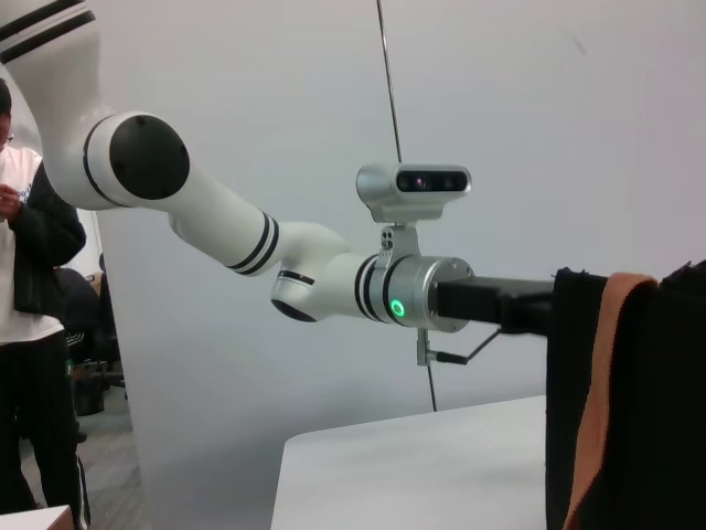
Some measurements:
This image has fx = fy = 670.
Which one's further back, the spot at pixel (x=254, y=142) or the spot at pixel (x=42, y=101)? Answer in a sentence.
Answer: Looking at the spot at pixel (x=254, y=142) and the spot at pixel (x=42, y=101), the one further back is the spot at pixel (x=254, y=142).
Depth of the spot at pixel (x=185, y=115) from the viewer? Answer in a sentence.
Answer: The camera sees the spot at pixel (x=185, y=115) at a depth of 0.833 m.
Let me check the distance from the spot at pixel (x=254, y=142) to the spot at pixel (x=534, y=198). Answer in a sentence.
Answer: In the real scene, the spot at pixel (x=254, y=142) and the spot at pixel (x=534, y=198) are separated by 0.363 m, point to point.
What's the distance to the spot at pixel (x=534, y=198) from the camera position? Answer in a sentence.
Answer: The camera's distance to the spot at pixel (x=534, y=198) comes out to 0.859 m.
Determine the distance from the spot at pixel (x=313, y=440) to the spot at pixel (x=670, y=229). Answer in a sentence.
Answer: The distance separating the spot at pixel (x=313, y=440) and the spot at pixel (x=670, y=229) is roughly 0.526 m.
